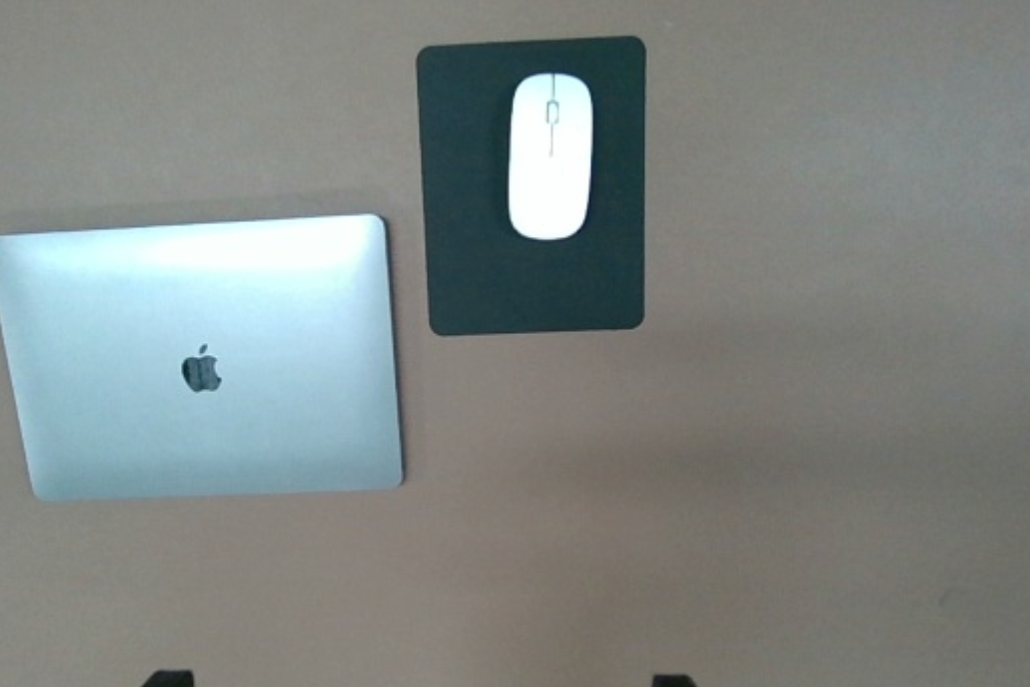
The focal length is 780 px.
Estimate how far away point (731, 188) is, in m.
0.571
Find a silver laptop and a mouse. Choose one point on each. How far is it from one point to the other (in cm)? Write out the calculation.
Silver laptop: at (206, 358), depth ~ 60.3 cm
Mouse: at (551, 118), depth ~ 54.2 cm
Gap in the image plane ~ 31.0 cm
Depth gap = 60.3 - 54.2 = 6.1 cm
Total distance = sqrt(gap in the image plane**2 + depth gap**2) = sqrt(31.0**2 + 6.1**2) = 31.6 cm
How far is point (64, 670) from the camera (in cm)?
67.2
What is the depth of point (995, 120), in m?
0.557
